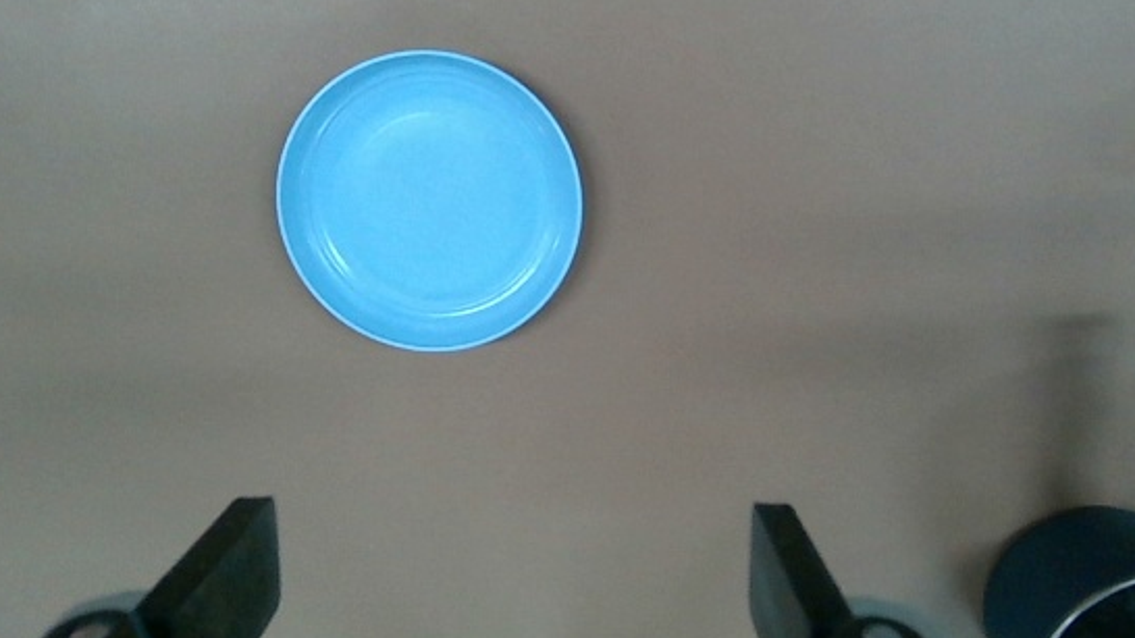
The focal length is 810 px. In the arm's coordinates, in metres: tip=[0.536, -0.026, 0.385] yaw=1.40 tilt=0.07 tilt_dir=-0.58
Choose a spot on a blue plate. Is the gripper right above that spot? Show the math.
Blue plate: at (429, 175)
Where the gripper would land: (569, 216)
Offset right in the picture ≈ -0.094 m
Offset up in the picture ≈ 0.027 m
Picture right, in the arm's axes = (cos(yaw), sin(yaw)) = (cos(1.40), sin(1.40)) = (0.170, 0.985)
Picture up, in the arm's axes = (-sin(yaw), cos(yaw)) = (-0.985, 0.170)
Move = offset right × picture right + offset up × picture up = -0.094 × (0.170, 0.985) + 0.027 × (-0.985, 0.170) = (-0.043, -0.088) m
Goal = tip + move = (0.536, -0.026) + (-0.043, -0.088) = (0.493, -0.114) m
Distance to move = √((-0.043)² + (-0.088)²) = 0.098 m
Lined up (within 0.02 m)? 0.098 ≥ 0.02, so no
